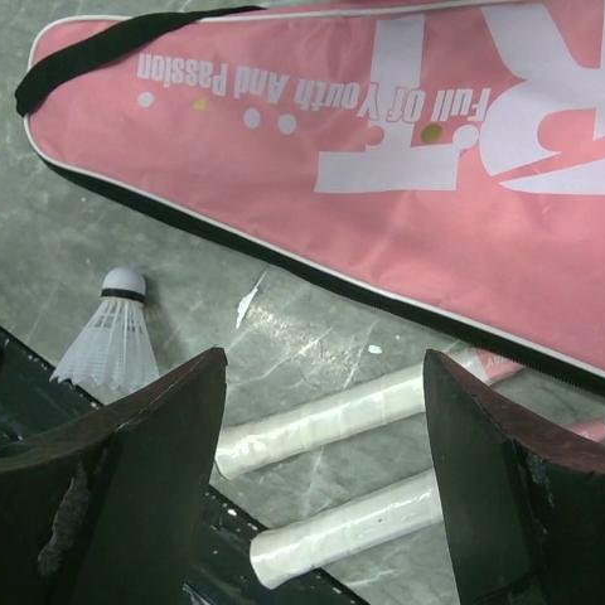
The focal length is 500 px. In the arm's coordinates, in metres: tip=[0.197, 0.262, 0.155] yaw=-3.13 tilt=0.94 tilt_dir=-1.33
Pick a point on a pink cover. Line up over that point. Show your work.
Pink cover: at (513, 167)
Spot straight below the gripper: (407, 338)
Offset right in the image: about 0.059 m
Offset up in the image: about 0.086 m
Image right, in the arm's axes = (cos(yaw), sin(yaw)) = (cos(-3.13), sin(-3.13)) = (-1.000, -0.012)
Image up, in the arm's axes = (-sin(yaw), cos(yaw)) = (0.012, -1.000)
Move = offset right * image right + offset up * image up = 0.059 * (-1.000, -0.012) + 0.086 * (0.012, -1.000) = (-0.058, -0.087) m
Goal = tip + move = (0.197, 0.262) + (-0.058, -0.087) = (0.139, 0.175) m
Length of the move = sqrt((-0.058)^2 + (-0.087)^2) = 0.105 m
Lined up already (within 0.02 m)? 0.105 >= 0.02, so no
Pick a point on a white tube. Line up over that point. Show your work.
White tube: at (407, 507)
Spot straight below the gripper: (407, 338)
Offset right in the image: about 0.004 m
Offset up in the image: about -0.089 m
Image right, in the arm's axes = (cos(yaw), sin(yaw)) = (cos(-3.13), sin(-3.13)) = (-1.000, -0.012)
Image up, in the arm's axes = (-sin(yaw), cos(yaw)) = (0.012, -1.000)
Move = offset right * image right + offset up * image up = 0.004 * (-1.000, -0.012) + (-0.089) * (0.012, -1.000) = (-0.005, 0.089) m
Goal = tip + move = (0.197, 0.262) + (-0.005, 0.089) = (0.192, 0.351) m
Length of the move = sqrt((-0.005)^2 + 0.089^2) = 0.089 m
Lined up already (within 0.02 m)? 0.089 >= 0.02, so no
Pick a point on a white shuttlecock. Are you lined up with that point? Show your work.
White shuttlecock: at (110, 353)
Spot straight below the gripper: (407, 338)
Offset right in the image: about -0.178 m
Offset up in the image: about -0.010 m
Image right, in the arm's axes = (cos(yaw), sin(yaw)) = (cos(-3.13), sin(-3.13)) = (-1.000, -0.012)
Image up, in the arm's axes = (-sin(yaw), cos(yaw)) = (0.012, -1.000)
Move = offset right * image right + offset up * image up = -0.178 * (-1.000, -0.012) + (-0.010) * (0.012, -1.000) = (0.178, 0.012) m
Goal = tip + move = (0.197, 0.262) + (0.178, 0.012) = (0.375, 0.274) m
Length of the move = sqrt(0.178^2 + 0.012^2) = 0.178 m
Lined up (within 0.02 m)? 0.178 >= 0.02, so no
